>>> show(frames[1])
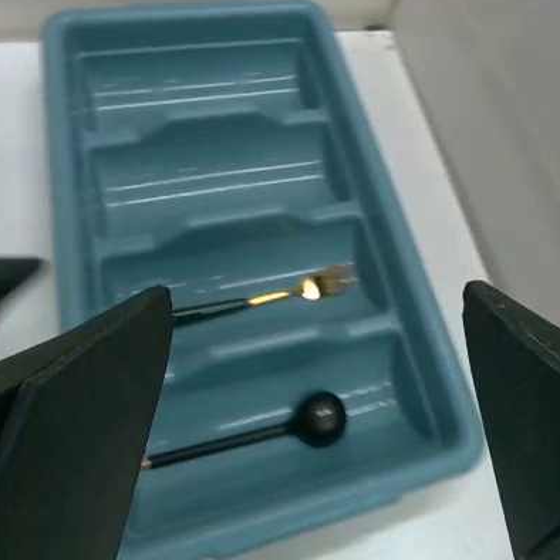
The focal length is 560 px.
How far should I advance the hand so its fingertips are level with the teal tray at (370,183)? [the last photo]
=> 11.5 inches
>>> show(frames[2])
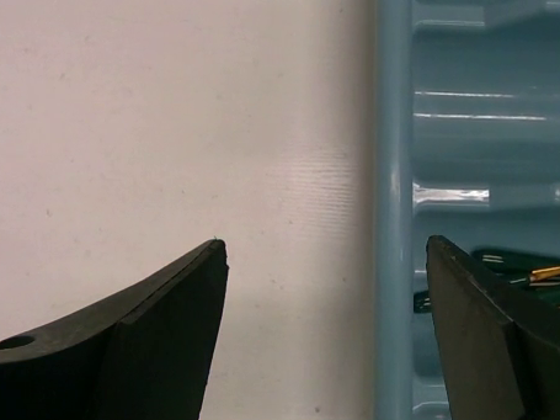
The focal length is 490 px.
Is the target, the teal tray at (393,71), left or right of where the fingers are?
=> right
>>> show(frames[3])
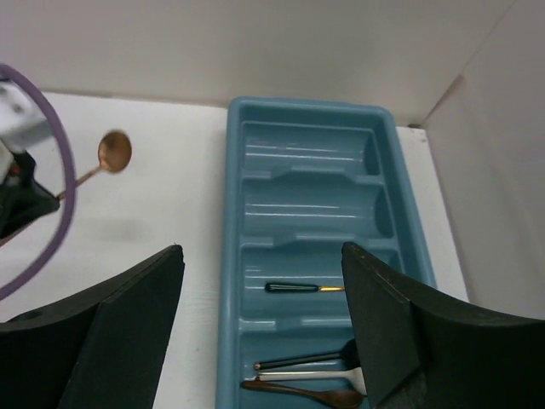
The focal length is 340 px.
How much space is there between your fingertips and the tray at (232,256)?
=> 12.2 inches
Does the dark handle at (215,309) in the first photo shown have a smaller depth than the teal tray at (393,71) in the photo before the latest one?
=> nope
